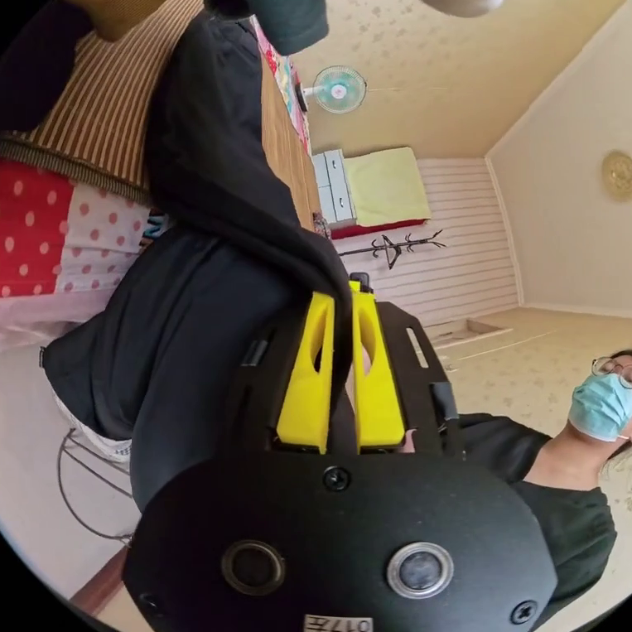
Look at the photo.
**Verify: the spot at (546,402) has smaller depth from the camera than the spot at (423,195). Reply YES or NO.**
YES

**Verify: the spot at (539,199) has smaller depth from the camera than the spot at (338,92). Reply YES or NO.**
NO

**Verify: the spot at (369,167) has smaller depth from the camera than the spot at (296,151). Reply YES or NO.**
NO

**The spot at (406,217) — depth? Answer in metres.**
Approx. 3.13 metres

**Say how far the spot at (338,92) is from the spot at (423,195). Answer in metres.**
Approx. 2.16 metres

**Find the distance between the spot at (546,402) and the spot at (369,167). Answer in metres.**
Approx. 3.59 metres

